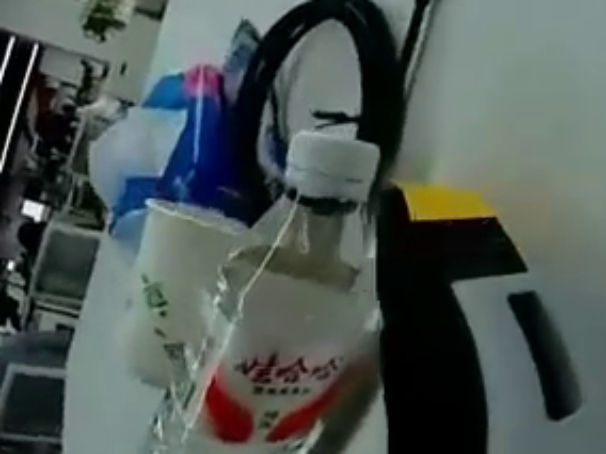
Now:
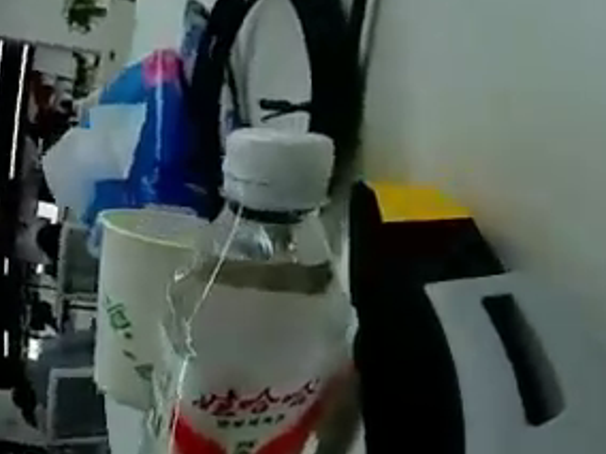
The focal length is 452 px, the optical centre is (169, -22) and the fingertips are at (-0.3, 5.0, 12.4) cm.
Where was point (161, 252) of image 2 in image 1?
[211, 235]
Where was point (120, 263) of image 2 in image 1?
[166, 243]
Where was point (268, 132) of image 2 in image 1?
[326, 135]
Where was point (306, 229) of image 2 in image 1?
[351, 222]
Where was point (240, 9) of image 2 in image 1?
[289, 38]
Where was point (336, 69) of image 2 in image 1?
[384, 94]
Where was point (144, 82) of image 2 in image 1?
[184, 91]
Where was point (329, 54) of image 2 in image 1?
[380, 79]
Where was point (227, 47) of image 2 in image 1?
[273, 70]
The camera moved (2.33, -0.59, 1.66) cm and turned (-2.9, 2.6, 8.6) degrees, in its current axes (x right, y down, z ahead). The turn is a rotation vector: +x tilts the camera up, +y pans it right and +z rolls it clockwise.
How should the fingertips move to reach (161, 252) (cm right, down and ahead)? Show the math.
Match in image 1: (211, 235)
Lens distortion: too large to triangulate
Depth by eye ~ 14.9 cm
Right of the camera ~ -0.3 cm
Down from the camera ~ 10.4 cm
From the fingertips = (right, down, depth) - fingertips = (-0.3, 10.4, 14.9) - (-0.3, 5.0, 12.4) = (0.0, 5.4, 2.5) cm
If I closed now, would that point be between the fingertips? no
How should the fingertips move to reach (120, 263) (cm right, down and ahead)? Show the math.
Match in image 1: (166, 243)
Lens distortion: too large to triangulate
Depth by eye ~ 16.0 cm
Right of the camera ~ -2.0 cm
Down from the camera ~ 11.8 cm
From the fingertips = (right, down, depth) - fingertips = (-2.0, 11.8, 16.0) - (-0.3, 5.0, 12.4) = (-1.7, 6.8, 3.6) cm
If I closed now, would that point be between the fingertips? no
